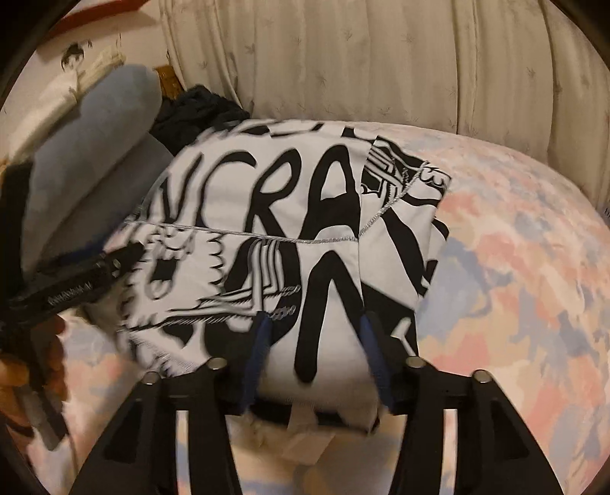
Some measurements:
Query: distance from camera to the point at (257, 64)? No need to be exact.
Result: approx. 94 cm
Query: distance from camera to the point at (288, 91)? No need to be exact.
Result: approx. 102 cm
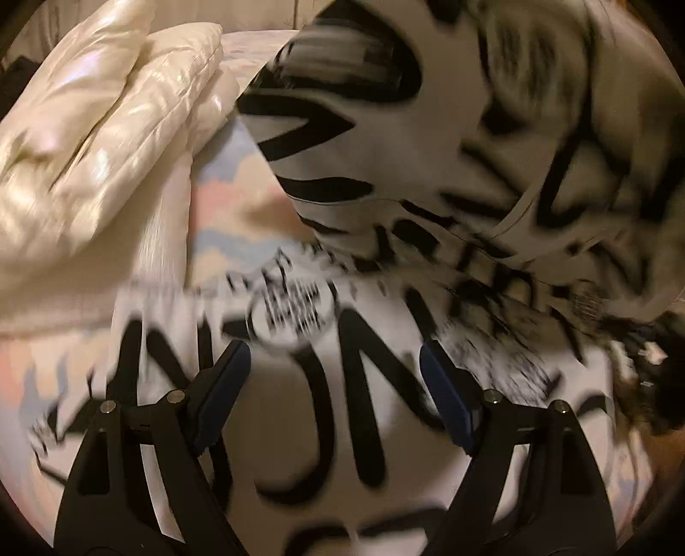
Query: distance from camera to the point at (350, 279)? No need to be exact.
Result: approx. 15 cm
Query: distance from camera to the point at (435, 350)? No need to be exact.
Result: approx. 10 cm
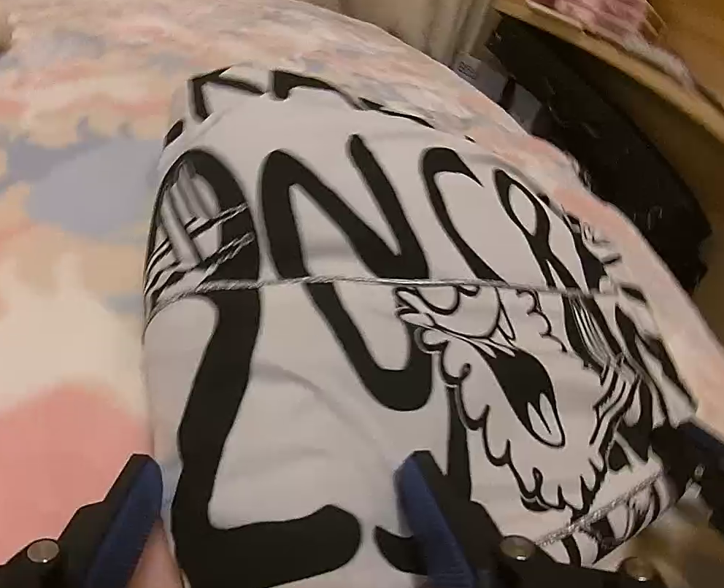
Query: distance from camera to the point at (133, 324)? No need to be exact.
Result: approx. 17 cm
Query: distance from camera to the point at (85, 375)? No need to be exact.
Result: approx. 14 cm
